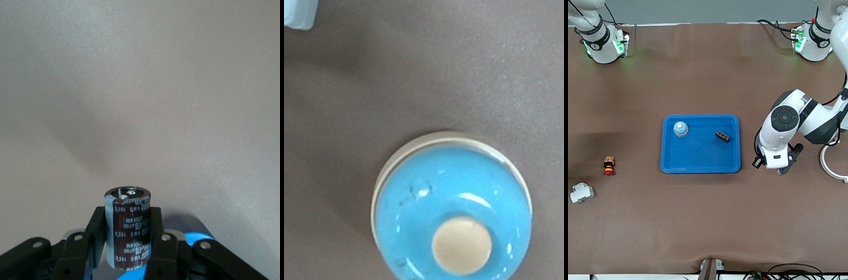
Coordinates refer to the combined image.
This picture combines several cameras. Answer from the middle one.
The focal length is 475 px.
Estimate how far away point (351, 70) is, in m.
0.187
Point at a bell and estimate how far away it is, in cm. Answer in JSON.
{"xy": [450, 232], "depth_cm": 16.0}
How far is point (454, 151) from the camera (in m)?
0.175
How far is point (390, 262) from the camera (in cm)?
17.4
